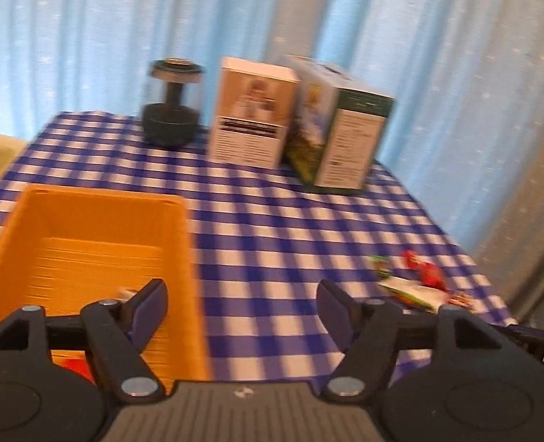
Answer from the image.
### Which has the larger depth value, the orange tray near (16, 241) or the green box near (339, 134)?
green box

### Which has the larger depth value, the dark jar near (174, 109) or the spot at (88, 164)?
dark jar near (174, 109)

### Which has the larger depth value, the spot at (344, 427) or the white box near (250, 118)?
white box near (250, 118)

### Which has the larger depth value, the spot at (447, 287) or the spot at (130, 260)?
spot at (447, 287)

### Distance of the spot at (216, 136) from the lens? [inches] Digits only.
25.0

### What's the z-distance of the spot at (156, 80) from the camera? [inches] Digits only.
23.9

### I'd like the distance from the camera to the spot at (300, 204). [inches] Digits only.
23.8

